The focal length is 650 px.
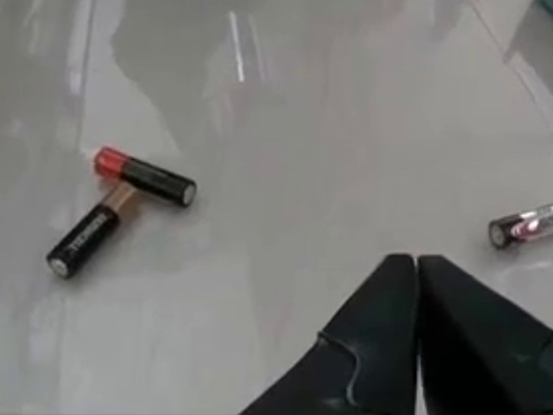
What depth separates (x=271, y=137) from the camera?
0.348 metres

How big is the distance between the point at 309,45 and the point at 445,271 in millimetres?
334

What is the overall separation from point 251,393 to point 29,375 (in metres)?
0.082

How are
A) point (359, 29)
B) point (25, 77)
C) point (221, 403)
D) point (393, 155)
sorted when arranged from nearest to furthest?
point (221, 403), point (393, 155), point (25, 77), point (359, 29)

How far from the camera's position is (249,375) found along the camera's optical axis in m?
0.254

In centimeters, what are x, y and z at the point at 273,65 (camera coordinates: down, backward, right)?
(-8.6, -39.3, -0.1)

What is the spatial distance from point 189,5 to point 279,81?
103 mm

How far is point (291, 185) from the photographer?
0.323 metres

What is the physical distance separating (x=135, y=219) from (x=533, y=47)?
11.13 inches

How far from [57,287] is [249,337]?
8.3cm

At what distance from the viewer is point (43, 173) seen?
0.328 metres

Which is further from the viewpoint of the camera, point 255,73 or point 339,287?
point 255,73

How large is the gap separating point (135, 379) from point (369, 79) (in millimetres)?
222

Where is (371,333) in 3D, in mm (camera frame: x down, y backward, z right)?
(15, -75, 11)

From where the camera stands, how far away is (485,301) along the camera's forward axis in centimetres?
8.4

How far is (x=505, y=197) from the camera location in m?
0.319

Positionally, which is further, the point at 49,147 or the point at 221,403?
the point at 49,147

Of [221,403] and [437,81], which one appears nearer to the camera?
[221,403]

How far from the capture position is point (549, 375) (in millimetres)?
64

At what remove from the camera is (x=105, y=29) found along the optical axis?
0.416 metres

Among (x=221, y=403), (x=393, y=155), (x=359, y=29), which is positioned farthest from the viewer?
(x=359, y=29)

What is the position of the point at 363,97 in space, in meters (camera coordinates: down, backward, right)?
(-0.064, -0.373, 0.051)

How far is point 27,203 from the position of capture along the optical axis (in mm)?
314
